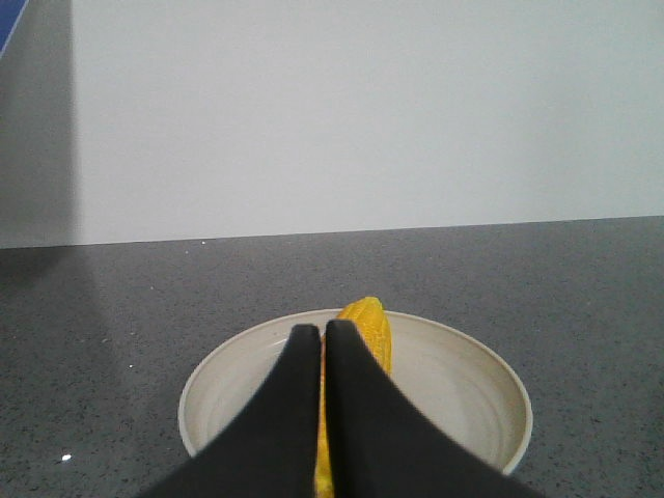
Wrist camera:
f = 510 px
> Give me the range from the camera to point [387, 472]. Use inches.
about 2.5 inches
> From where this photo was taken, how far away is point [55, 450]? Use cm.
about 28.5 centimetres
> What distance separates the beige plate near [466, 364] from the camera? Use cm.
about 33.8 centimetres
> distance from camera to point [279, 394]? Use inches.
about 3.3 inches
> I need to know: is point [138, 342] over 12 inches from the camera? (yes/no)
yes
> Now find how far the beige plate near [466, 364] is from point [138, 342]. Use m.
about 0.244 metres
